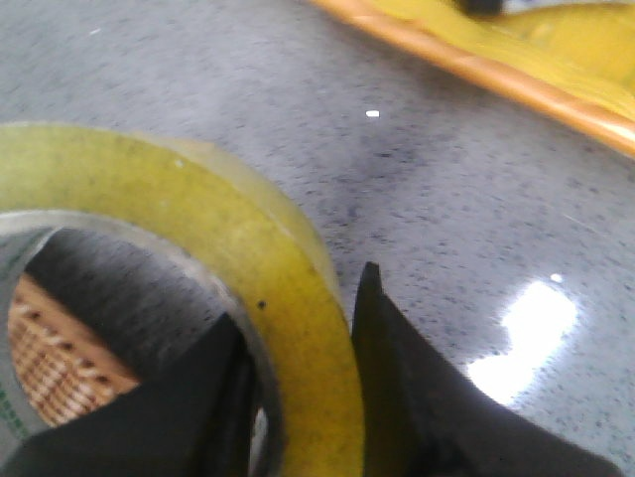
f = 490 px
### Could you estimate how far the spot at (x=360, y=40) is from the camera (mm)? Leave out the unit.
260

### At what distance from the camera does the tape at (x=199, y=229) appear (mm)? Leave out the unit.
87

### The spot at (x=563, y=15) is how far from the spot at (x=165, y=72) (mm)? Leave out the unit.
211

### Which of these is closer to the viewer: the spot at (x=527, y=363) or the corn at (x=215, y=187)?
Not in frame

